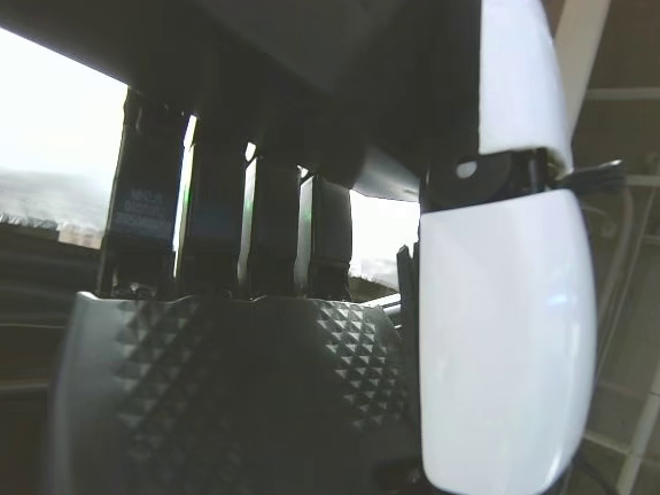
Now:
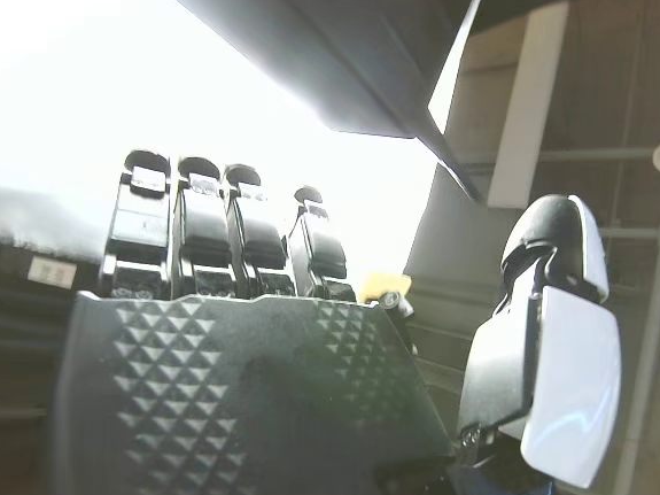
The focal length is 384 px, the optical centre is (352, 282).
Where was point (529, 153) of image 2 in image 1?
[574, 91]
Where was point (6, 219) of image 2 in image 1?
[44, 205]
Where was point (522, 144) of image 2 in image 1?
[567, 80]
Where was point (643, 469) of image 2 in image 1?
out of view
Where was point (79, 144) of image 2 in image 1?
[110, 120]
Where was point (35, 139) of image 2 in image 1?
[65, 119]
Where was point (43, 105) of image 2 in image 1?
[69, 80]
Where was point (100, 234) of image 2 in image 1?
hidden
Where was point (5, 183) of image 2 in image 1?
[39, 168]
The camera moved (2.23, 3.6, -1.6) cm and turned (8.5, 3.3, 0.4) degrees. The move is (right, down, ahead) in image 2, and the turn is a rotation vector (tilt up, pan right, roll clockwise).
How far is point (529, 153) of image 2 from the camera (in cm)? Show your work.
Same point in image 1: (574, 91)
Lens distortion: small
With the camera's turn undone = (574, 91) rotated by (-8.5, -3.3, -0.4) degrees = (533, 161)
Disparity in y = 161 - 153 = 8 px, too small to triangulate
Depth ≈ 210.3 cm
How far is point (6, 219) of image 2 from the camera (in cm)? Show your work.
Same point in image 1: (44, 205)
Lens distortion: too large to triangulate
Depth ≈ 30.4 cm
